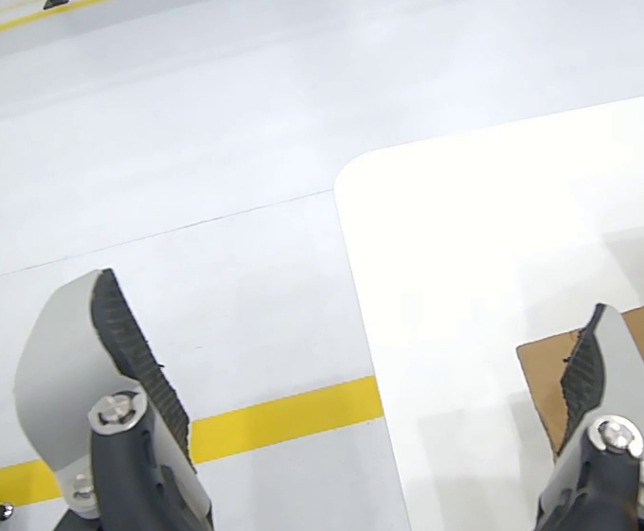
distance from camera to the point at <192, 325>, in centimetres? roughly 116.4 centimetres
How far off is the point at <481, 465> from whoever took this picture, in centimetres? roughly 26.7 centimetres
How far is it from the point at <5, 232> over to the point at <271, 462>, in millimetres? roughly 1157 millimetres
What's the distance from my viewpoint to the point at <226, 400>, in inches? roughly 40.8 inches
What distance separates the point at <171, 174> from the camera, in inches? roughly 58.7 inches
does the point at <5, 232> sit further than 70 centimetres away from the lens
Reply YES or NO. YES
